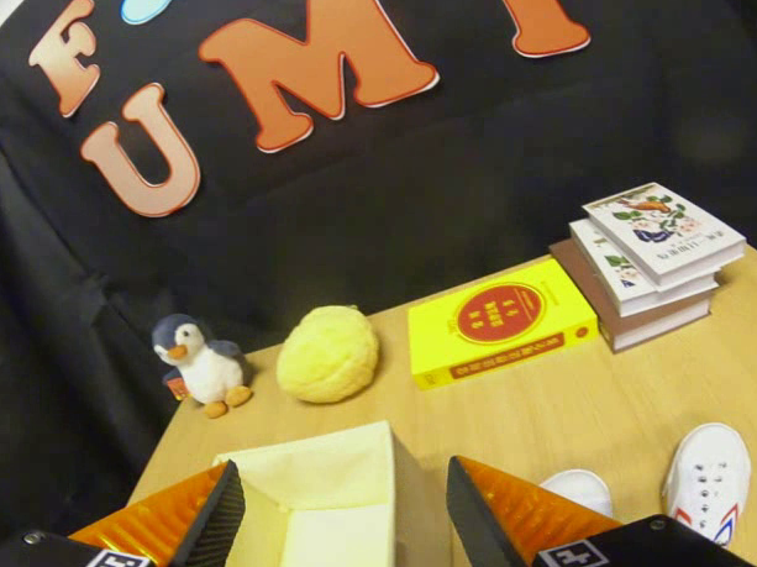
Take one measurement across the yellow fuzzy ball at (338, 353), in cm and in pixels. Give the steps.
True size ~ 14.3 cm
Opposite edges: (279, 353), (378, 353)
Size in the image = 378 - 279 = 99 px
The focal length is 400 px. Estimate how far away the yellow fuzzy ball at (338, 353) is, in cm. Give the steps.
Distance = focal length * true size / size in the image = 400 * 14.3 / 99 = 57.8 cm
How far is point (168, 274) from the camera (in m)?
0.951
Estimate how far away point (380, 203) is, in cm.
73.7
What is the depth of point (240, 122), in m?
0.692
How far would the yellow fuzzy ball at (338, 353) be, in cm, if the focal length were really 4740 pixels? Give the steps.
Distance = focal length * true size / size in the image = 4740 * 14.3 / 99 = 684.7 cm
